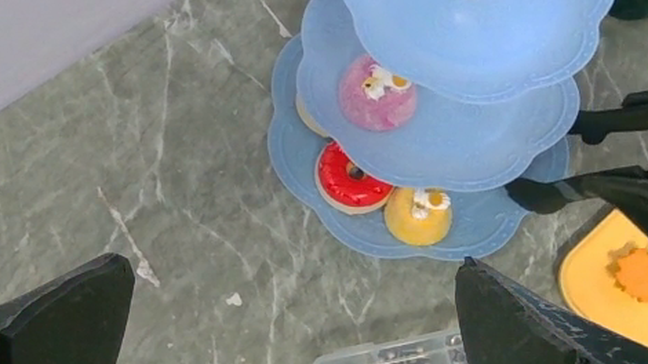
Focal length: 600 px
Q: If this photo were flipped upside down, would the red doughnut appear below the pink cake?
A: no
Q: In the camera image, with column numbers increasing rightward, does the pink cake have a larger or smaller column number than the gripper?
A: larger
